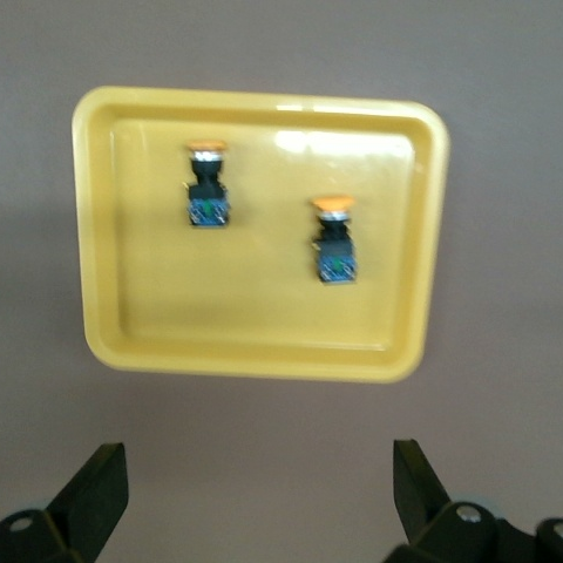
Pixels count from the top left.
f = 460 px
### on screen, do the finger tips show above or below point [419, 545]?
above

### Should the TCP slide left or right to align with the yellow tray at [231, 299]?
left

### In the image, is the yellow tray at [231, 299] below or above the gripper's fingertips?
above

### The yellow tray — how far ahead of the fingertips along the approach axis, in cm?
30.2

